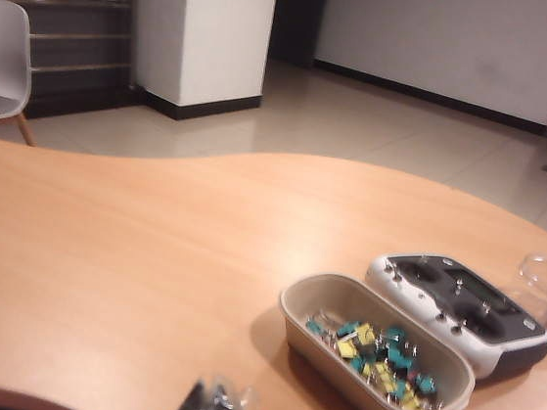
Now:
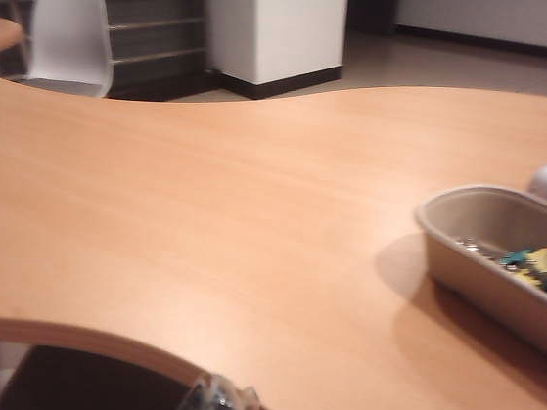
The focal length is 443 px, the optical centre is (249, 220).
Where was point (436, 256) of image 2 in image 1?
[291, 332]
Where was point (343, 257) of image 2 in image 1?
[227, 325]
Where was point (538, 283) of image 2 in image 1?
[358, 353]
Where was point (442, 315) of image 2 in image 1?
[291, 376]
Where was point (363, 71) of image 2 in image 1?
[282, 102]
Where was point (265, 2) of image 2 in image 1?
[192, 29]
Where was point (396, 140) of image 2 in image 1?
[284, 211]
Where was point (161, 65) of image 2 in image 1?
[83, 76]
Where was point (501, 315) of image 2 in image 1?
[329, 378]
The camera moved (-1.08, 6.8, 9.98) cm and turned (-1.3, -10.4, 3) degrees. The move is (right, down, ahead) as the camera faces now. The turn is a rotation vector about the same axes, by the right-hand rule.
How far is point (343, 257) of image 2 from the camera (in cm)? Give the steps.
In image 1: (227, 325)
Lens distortion: small
With the camera's turn undone = (227, 325) rotated by (1.3, 10.4, -3) degrees = (313, 314)
Shift in y = 314 - 257 = 57 px
Pixels from centre = 314 - 220 = 94 px
Depth = (focal length · move down - pixels from centre · move ahead) / shift = (443 · 6.8 - 94 · 9.98) / 57 = (3012.4 - 938.12) / 57 = 2074.28 / 57 = 36.4 cm
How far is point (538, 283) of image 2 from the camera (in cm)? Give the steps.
In image 1: (358, 353)
Lens distortion: small
With the camera's turn undone = (358, 353) rotated by (1.3, 10.4, -3) degrees = (454, 342)
Shift in x = 454 - 538 = -84 px
Pixels from centre = 454 - 249 = 205 px
Depth = (focal length · move right - pixels from centre · move ahead) / shift = (443 · (-1.08) - 205 · 9.98) / (-84) = (-478.44 - 2045.9) / (-84) = -2524.34 / (-84) = 30.1 cm
